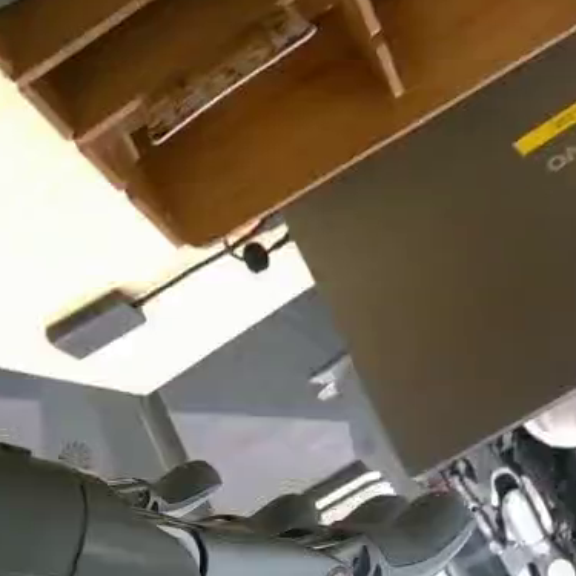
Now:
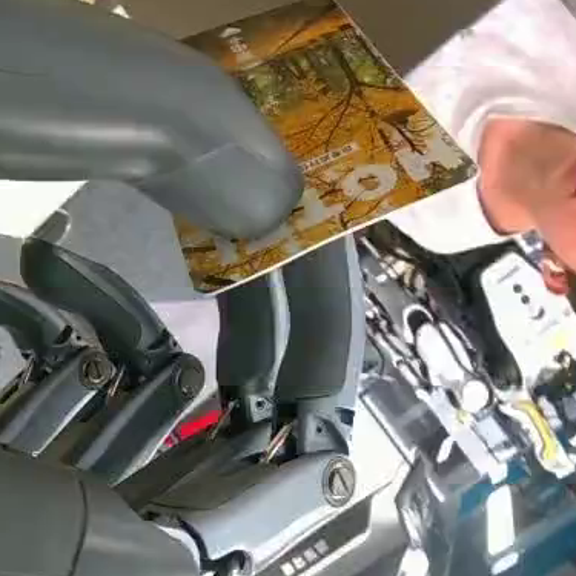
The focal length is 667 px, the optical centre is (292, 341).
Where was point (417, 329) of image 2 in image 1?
[504, 493]
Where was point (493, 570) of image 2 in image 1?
out of view
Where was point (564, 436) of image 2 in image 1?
out of view
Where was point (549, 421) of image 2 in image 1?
out of view
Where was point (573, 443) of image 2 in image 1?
out of view
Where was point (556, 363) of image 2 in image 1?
out of view
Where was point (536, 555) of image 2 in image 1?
out of view
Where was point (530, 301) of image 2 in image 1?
out of view
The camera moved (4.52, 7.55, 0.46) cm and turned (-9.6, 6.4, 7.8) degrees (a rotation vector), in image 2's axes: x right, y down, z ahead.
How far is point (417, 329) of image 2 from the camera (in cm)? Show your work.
In image 1: (504, 493)
Lens distortion: small
Without the rotation = (504, 493) rotated by (9.6, -6.4, -7.8) degrees = (431, 353)
Parallax in y = 353 - 329 = 24 px
Pixels from centre = 353 - 341 = 12 px
Depth = (focal length * move down - pixels from centre * move ahead) / parallax = (667 * 7.55 - 12 * 0.46) / 24 = (5035.85 - 5.52) / 24 = 5030.33 / 24 = 209.6 cm
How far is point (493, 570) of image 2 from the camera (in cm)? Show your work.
In image 1: out of view, so can't triangulate
Depth by eye ≈ 409.4 cm
